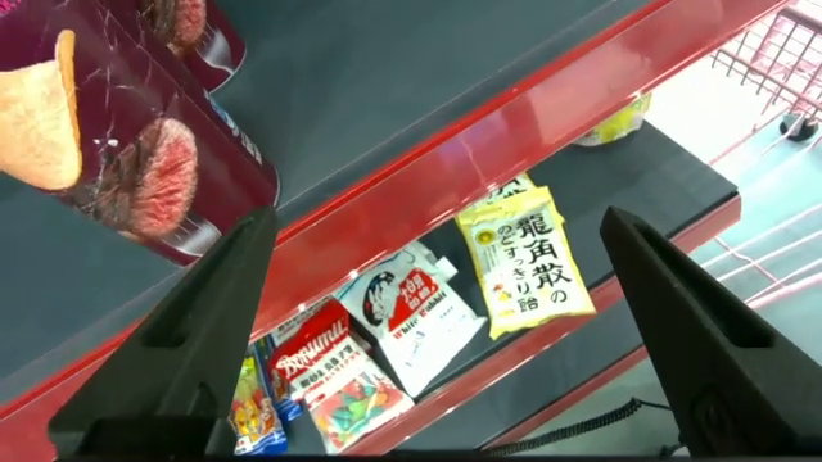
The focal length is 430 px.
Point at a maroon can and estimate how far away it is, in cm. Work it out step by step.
Pixel: (175, 175)
Edges: (43, 191), (182, 64)
Span in the image = √((182 − 43)² + (191 − 64)²) = 188 px
Real span ≈ 6.0 cm
Distance = focal length × real span ÷ span in the image = 430 × 6.0 ÷ 188 = 13.7 cm
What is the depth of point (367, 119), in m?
0.200
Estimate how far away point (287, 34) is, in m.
0.257
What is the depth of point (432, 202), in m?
0.204
